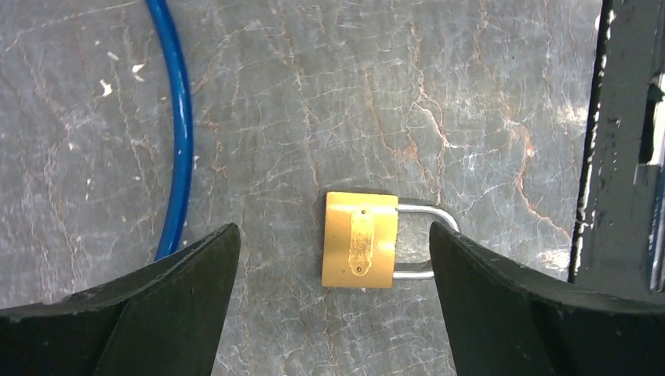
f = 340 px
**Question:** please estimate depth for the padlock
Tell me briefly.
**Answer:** I'd say 23.1 cm.

